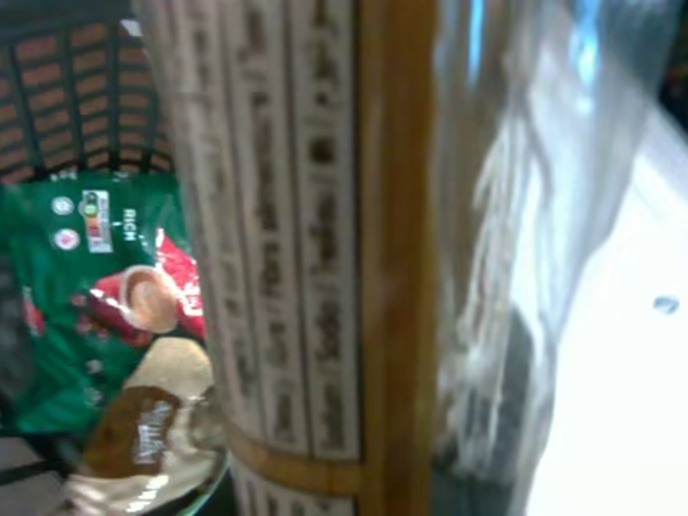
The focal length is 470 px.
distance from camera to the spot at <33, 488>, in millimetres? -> 277 mm.
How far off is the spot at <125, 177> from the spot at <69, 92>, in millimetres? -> 73 mm.
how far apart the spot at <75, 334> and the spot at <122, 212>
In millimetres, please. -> 101 mm.
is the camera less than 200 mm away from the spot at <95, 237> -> No.
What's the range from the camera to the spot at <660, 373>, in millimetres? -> 360 mm.
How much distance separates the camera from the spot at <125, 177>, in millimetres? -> 384 mm.
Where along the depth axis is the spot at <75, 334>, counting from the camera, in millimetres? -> 363 mm.
